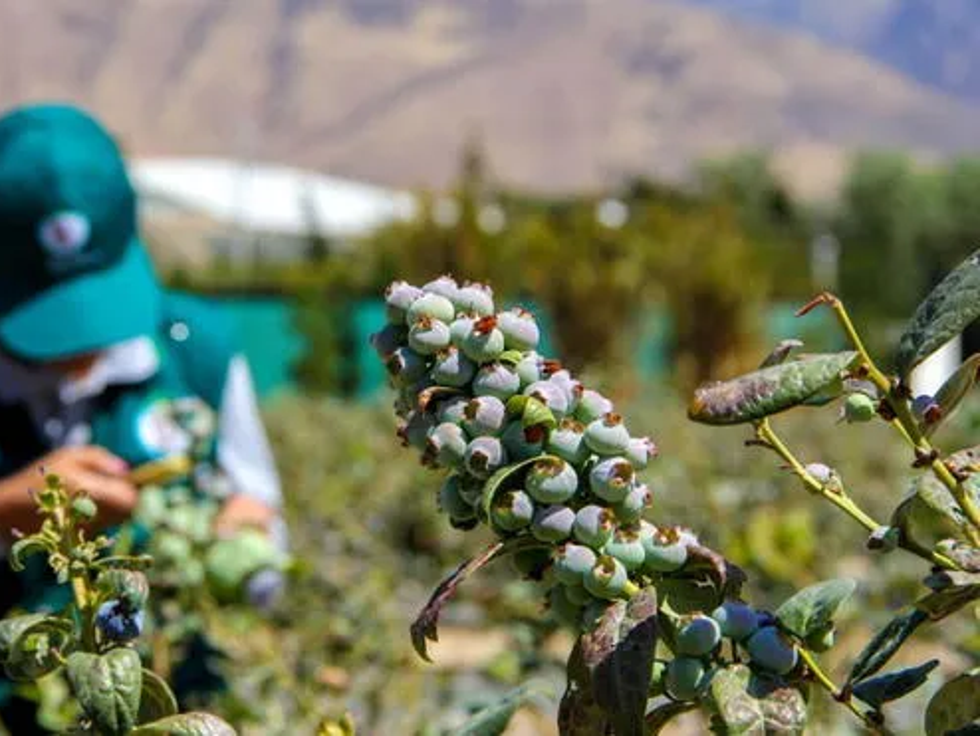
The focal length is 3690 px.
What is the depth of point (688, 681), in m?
1.733
